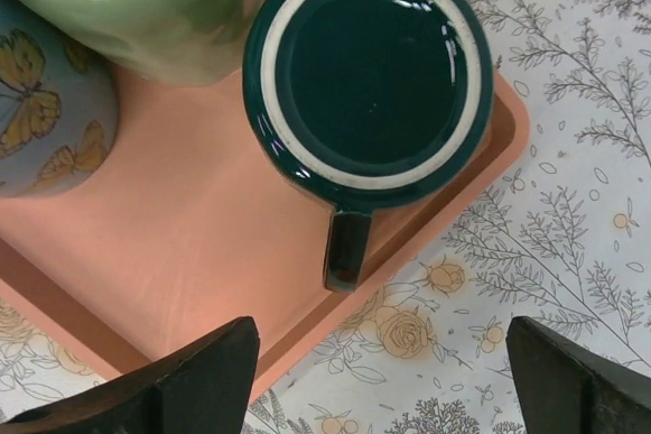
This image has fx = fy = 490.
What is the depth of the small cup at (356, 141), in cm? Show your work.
True size ≈ 7.1 cm
Endpoints: (260, 141), (479, 141)
Size in the image = 479 - 260 = 219 px
Distance from the camera = focal length * true size / size in the image = 490 * 7.1 / 219 = 15.9 cm
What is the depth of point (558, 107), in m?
0.26
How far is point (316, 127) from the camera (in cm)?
15.2
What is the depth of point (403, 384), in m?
0.28
